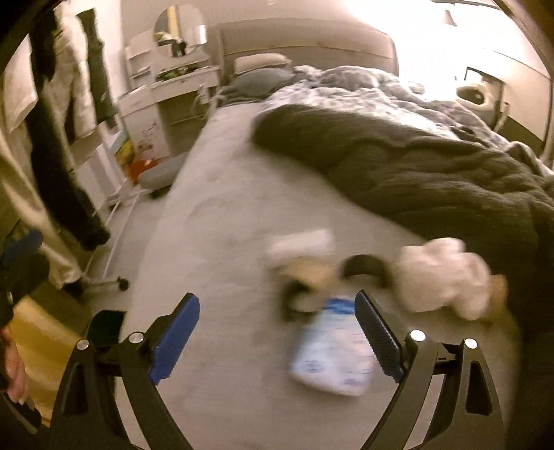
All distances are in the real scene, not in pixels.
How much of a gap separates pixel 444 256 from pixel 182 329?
18.4cm

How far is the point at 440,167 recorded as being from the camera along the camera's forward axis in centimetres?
23.5

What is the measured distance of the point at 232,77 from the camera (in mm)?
1151

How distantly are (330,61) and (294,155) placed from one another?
146.6 centimetres

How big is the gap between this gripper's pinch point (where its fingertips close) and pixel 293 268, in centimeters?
2.8

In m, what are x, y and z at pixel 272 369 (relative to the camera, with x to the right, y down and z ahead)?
(-0.003, 0.104, 0.138)

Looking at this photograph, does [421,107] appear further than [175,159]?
No

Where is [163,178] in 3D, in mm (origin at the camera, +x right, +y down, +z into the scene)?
(-673, -322, 1112)

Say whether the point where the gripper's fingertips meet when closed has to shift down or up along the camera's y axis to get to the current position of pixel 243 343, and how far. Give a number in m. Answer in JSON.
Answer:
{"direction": "down", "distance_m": 0.054}

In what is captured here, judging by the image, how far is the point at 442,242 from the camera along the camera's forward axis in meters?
0.141

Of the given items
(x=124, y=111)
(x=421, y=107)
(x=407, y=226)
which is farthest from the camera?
(x=124, y=111)

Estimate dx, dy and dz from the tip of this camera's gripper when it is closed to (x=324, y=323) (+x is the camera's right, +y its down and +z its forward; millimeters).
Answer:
(35, 32, 18)

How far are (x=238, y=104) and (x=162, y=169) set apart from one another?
2.150 feet

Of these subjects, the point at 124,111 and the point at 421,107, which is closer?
the point at 421,107

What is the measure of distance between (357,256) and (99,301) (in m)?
0.990

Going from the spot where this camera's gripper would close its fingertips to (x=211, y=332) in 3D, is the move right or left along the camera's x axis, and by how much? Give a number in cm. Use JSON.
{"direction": "left", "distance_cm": 5.7}

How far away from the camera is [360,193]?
0.834 ft

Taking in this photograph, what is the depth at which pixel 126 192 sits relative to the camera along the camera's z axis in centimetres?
115.2

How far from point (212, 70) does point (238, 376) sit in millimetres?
1555

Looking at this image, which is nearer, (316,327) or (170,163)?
(316,327)

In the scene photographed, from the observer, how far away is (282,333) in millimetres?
159

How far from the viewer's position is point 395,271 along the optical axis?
0.173 metres

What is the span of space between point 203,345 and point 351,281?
5.69 inches

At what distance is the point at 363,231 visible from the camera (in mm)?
229

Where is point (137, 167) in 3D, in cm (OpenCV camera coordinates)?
(-100.6, -47.1, 125.0)

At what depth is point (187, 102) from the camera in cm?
127.8

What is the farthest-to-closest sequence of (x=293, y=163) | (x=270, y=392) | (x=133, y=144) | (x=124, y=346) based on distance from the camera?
1. (x=133, y=144)
2. (x=293, y=163)
3. (x=270, y=392)
4. (x=124, y=346)
